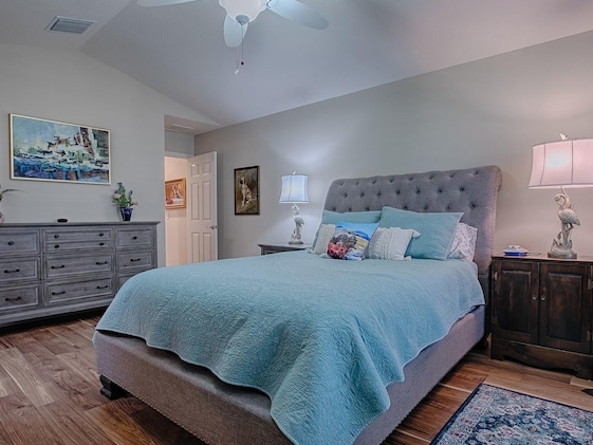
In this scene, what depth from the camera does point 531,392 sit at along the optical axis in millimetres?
2105

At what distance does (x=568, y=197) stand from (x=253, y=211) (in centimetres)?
371

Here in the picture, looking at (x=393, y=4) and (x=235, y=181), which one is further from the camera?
(x=235, y=181)

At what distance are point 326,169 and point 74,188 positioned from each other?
295 centimetres

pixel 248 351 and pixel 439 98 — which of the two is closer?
pixel 248 351

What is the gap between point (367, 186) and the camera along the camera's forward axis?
374 centimetres

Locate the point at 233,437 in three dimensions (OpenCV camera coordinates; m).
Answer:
(-0.23, 0.79, 1.34)

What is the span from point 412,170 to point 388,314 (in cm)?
244

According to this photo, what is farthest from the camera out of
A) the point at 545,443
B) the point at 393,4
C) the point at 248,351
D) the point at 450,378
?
the point at 393,4

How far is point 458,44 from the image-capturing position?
3.05 m

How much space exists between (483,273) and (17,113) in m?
4.77

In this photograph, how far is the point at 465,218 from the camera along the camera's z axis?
9.95 feet

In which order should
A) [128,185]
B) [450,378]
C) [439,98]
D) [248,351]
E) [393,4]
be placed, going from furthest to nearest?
[128,185], [439,98], [393,4], [450,378], [248,351]

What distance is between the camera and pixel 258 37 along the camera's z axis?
3.55 meters

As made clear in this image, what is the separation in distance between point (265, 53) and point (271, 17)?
1.62 feet

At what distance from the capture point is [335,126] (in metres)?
4.27

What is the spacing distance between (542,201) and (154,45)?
407cm

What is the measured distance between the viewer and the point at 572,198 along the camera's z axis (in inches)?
109

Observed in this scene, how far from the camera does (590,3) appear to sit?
7.99 ft

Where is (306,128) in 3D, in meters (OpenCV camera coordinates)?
(0.12, -1.18, 4.57)

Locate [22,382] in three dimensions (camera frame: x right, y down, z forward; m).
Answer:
(-1.77, 1.04, 2.40)

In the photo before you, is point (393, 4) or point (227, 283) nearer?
point (227, 283)

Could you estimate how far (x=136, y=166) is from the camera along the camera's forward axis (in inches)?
191
